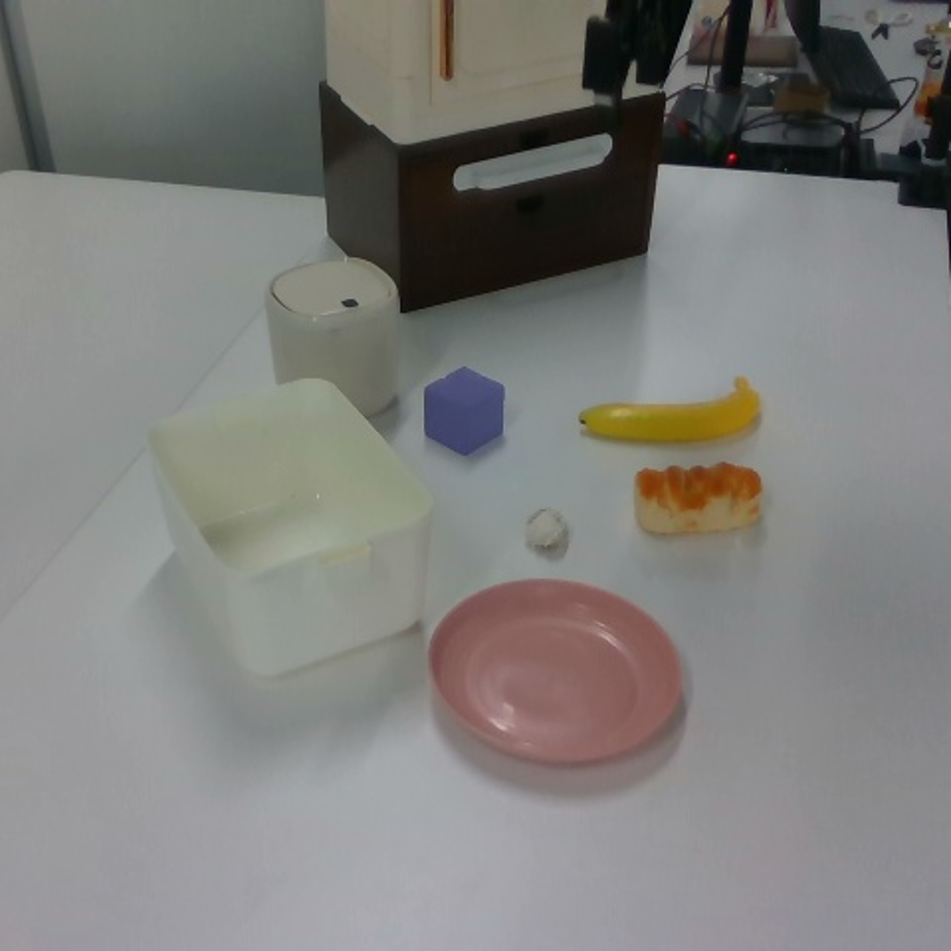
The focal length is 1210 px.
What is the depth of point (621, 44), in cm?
102.8
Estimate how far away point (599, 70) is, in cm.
103.0
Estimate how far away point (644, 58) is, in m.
1.100
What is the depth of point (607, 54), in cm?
99.4
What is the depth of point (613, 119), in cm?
105.2
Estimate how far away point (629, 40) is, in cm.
102.1
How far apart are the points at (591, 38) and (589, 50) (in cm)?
1.0
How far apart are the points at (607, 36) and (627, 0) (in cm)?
3.7
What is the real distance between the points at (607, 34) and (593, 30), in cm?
1.2
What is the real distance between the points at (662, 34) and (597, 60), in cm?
11.8
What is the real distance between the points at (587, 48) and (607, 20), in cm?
2.6
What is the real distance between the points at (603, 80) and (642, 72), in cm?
11.9
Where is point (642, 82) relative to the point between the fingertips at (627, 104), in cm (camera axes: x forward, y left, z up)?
2.6, -2.1, 2.8
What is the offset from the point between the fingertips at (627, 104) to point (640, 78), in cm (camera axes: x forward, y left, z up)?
2.4, -1.9, 3.1
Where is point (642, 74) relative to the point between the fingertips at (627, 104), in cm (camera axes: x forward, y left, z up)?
2.1, -2.0, 3.4
